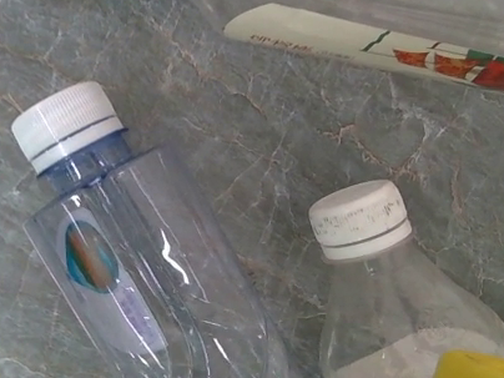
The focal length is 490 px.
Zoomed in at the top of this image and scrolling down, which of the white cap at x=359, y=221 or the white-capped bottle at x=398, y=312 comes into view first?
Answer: The white cap.
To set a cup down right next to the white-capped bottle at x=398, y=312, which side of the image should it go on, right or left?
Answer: Right.
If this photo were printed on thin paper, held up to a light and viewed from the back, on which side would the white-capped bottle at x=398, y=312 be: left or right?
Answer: Left.
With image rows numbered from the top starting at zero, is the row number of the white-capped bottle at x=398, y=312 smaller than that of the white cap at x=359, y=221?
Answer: No.
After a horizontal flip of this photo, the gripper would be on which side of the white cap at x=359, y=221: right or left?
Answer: Right.
